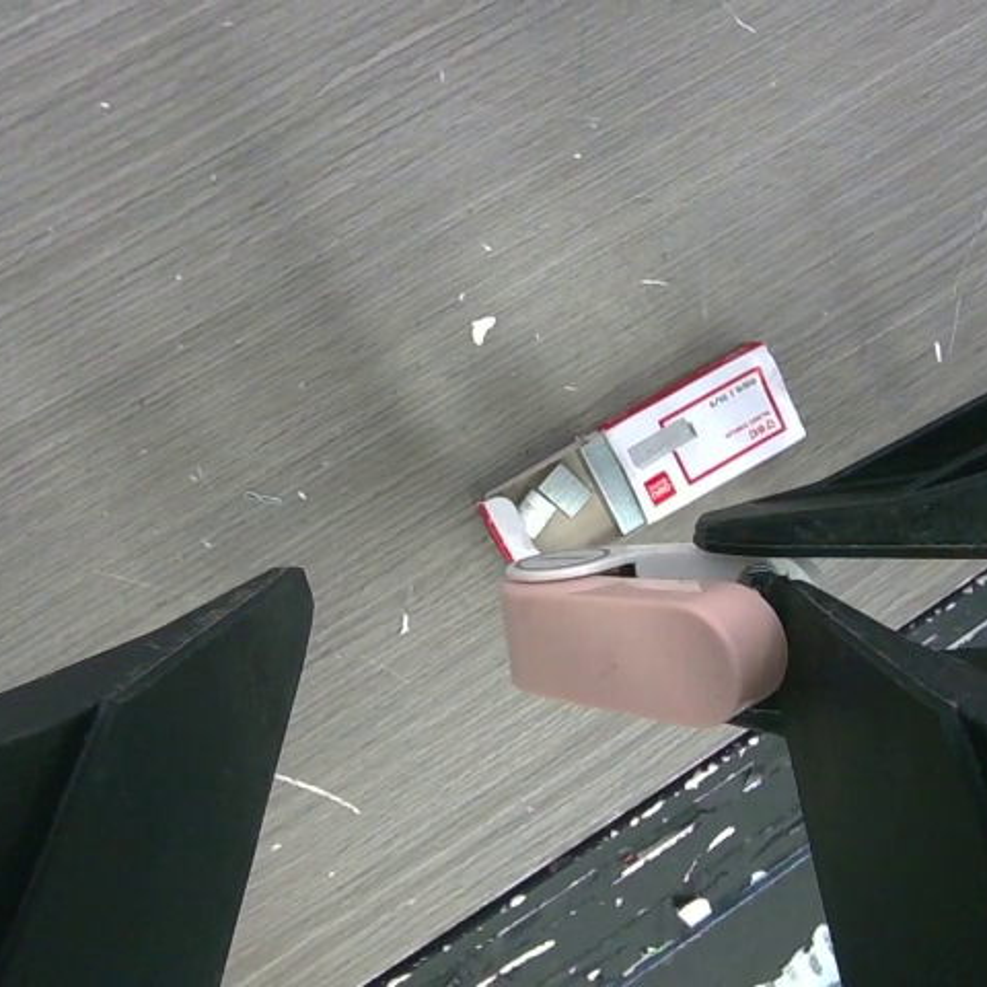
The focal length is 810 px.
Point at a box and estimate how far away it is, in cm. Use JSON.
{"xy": [724, 420], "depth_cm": 29.1}
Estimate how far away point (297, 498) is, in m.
0.270
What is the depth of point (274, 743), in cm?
13.2
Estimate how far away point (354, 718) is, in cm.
28.7
